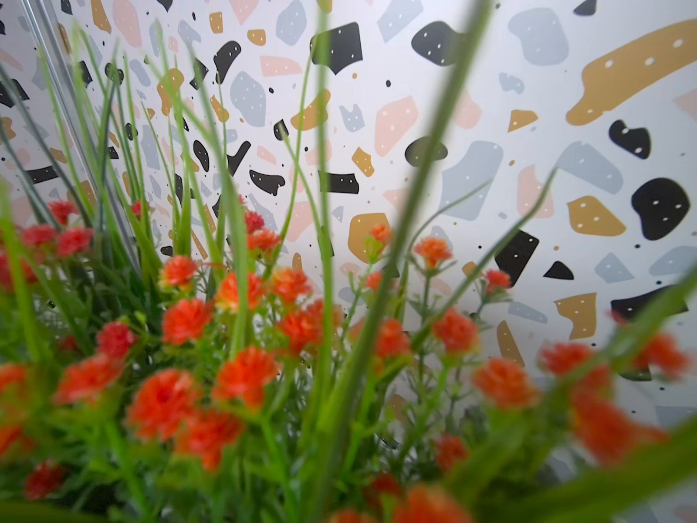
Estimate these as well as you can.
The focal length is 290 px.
- Okay, the surface at (582, 159) versus the surface at (16, 150): which one's closer to the camera?
- The surface at (582, 159).
- Need to know the nearer one: the surface at (394, 224) or the surface at (52, 108).
- The surface at (394, 224).
- For the log: distance between the surface at (16, 150) and the surface at (394, 224)?
- 639 mm.
